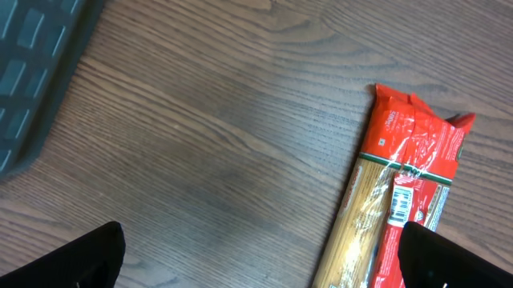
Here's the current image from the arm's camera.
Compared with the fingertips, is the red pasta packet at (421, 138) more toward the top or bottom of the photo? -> top
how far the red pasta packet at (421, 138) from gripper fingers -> 19 cm
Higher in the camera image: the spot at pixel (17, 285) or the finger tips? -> the finger tips
